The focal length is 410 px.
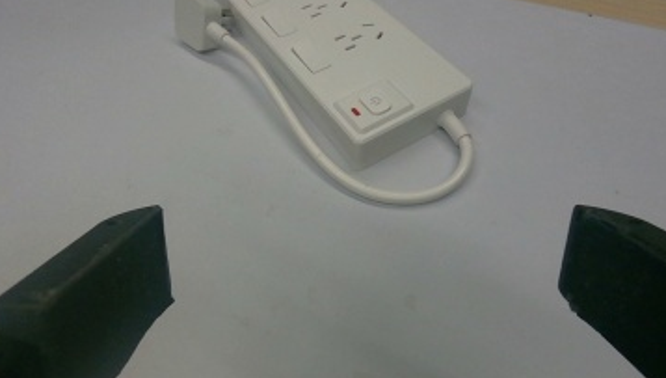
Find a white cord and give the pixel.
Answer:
(337, 174)

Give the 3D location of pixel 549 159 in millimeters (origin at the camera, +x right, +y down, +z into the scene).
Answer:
(128, -18, 241)

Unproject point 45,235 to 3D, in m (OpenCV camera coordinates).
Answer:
(-0.162, 0.026, 0.222)

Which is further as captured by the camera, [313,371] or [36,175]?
[36,175]

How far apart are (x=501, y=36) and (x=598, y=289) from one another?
271 millimetres

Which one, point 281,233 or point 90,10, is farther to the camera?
point 90,10

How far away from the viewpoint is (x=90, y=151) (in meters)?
0.254

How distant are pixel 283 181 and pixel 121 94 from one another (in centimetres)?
14.4

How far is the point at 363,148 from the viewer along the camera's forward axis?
0.224 metres

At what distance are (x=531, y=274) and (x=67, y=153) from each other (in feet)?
0.922

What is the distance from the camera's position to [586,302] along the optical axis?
3.32 inches

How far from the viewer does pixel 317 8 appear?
11.38 inches

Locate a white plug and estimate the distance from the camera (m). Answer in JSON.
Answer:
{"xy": [194, 19], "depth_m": 0.288}

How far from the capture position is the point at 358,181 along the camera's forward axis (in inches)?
8.95

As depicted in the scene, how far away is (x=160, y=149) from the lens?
25.3 centimetres

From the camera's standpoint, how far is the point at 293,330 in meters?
0.188

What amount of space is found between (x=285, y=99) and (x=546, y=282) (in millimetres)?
177

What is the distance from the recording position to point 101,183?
24.0cm

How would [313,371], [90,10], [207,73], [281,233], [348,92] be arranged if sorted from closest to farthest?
[313,371] < [281,233] < [348,92] < [207,73] < [90,10]
